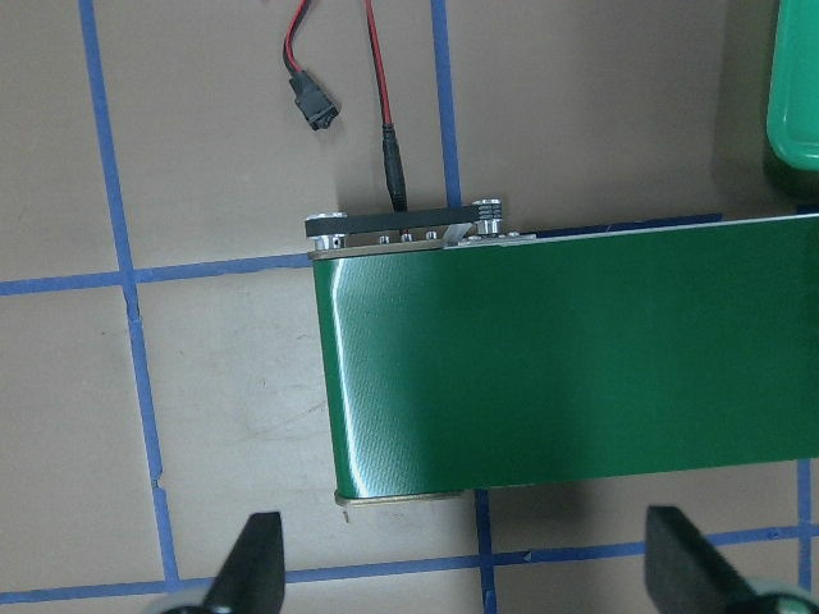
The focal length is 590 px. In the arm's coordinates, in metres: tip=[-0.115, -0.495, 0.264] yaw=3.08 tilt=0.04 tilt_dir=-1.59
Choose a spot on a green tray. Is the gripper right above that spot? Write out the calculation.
Green tray: pixel (795, 79)
Where the gripper would land: (436, 378)
Error right in the image ~ 0.250 m
Error up in the image ~ 0.190 m
Image right, in the arm's axes = (cos(yaw), sin(yaw)) = (cos(3.08), sin(3.08)) = (-0.998, 0.062)
Image up, in the arm's axes = (-sin(yaw), cos(yaw)) = (-0.062, -0.998)
Move = error right * image right + error up * image up = 0.250 * (-0.998, 0.062) + 0.190 * (-0.062, -0.998) = (-0.261, -0.174) m
Target = tip + move = (-0.115, -0.495) + (-0.261, -0.174) = (-0.376, -0.669) m
Length of the move = sqrt((-0.261)**2 + (-0.174)**2) = 0.314 m
Lined up (within 0.02 m)? 0.314 >= 0.02, so no
